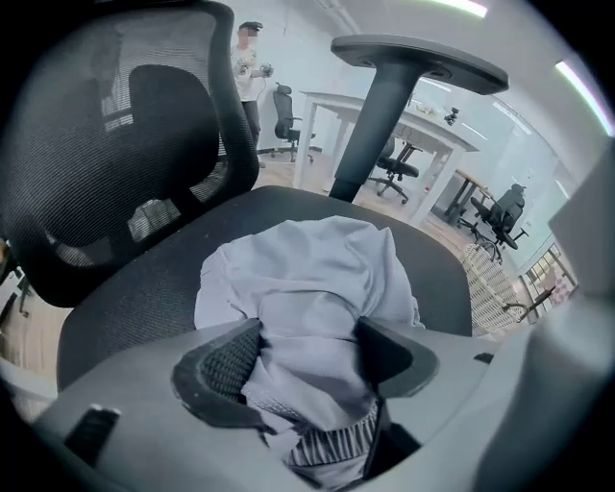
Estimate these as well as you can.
Looking at this photo, what's the depth of the surface at (316, 204)?
1) 0.157 m
2) 0.245 m
2) 0.245 m
Looking at this photo, what's the depth of the surface at (313, 233)?
1) 0.313 m
2) 0.181 m
3) 0.104 m
4) 0.543 m
3) 0.104 m
Looking at this photo, what's the depth of the surface at (259, 206)?
1) 0.369 m
2) 0.247 m
2) 0.247 m
